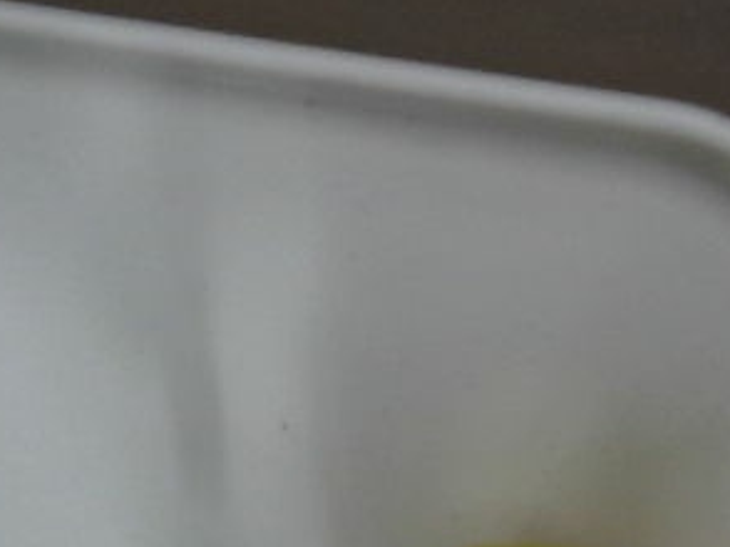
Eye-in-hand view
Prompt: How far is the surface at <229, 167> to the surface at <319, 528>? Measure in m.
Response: As the crow flies, the surface at <229, 167> to the surface at <319, 528> is 0.063 m.

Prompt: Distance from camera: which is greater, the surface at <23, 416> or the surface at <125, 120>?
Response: Of the surface at <23, 416> and the surface at <125, 120>, the more distant from the viewpoint is the surface at <23, 416>.

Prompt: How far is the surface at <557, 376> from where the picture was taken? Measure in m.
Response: Looking through the camera, the surface at <557, 376> is about 0.168 m away.

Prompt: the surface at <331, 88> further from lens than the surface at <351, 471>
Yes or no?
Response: No.

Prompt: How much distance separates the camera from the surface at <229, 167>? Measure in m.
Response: The depth of the surface at <229, 167> is 0.173 m.

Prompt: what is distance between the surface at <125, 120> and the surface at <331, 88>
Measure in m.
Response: Between the surface at <125, 120> and the surface at <331, 88>, the distance is 0.035 m.

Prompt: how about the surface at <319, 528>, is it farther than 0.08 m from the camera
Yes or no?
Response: Yes.

